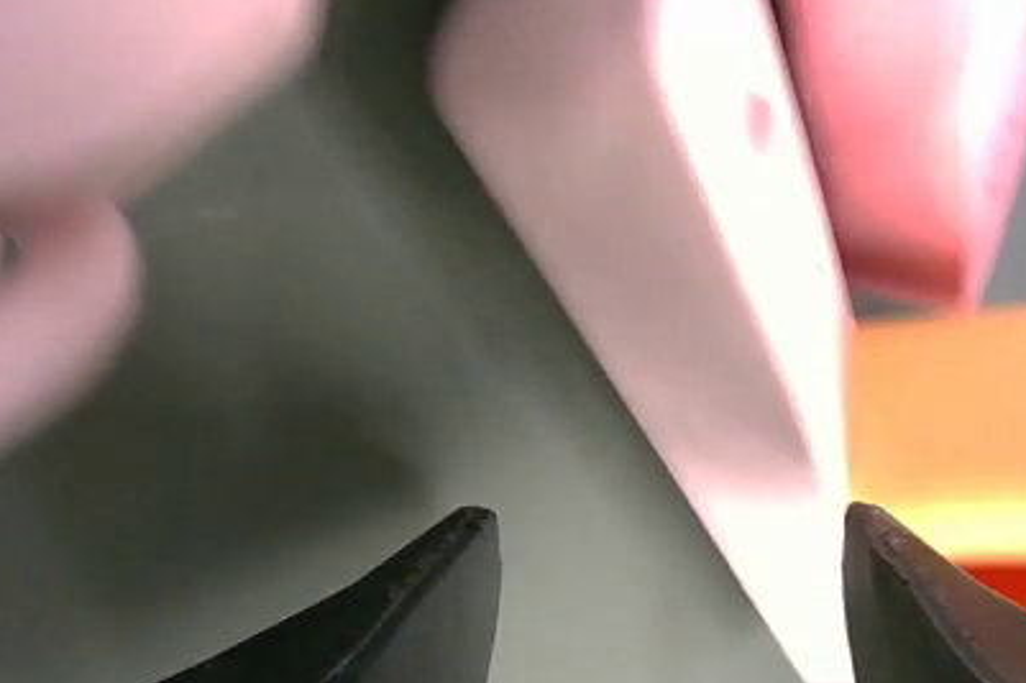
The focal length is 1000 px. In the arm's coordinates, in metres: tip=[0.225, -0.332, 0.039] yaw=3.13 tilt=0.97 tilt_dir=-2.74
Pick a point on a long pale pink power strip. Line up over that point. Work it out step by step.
Long pale pink power strip: pixel (610, 83)
Going straight down, the gripper lands at: (531, 468)
Gap right in the image ≈ -0.013 m, ignoring height (the point only appears right of the landing spot because of the viewpoint)
Gap up in the image ≈ 0.069 m
Image right, in the arm's axes = (cos(yaw), sin(yaw)) = (cos(3.13), sin(3.13)) = (-1.000, 0.012)
Image up, in the arm's axes = (-sin(yaw), cos(yaw)) = (-0.012, -1.000)
Move = gap right · image right + gap up · image up = -0.013 · (-1.000, 0.012) + 0.069 · (-0.012, -1.000) = (0.012, -0.069) m
New position = tip + move = (0.225, -0.332) + (0.012, -0.069) = (0.237, -0.401) m
Distance to move = √(0.012² + (-0.069)²) = 0.070 m
Lined up already (within 0.02 m)? 0.070 ≥ 0.02, so no
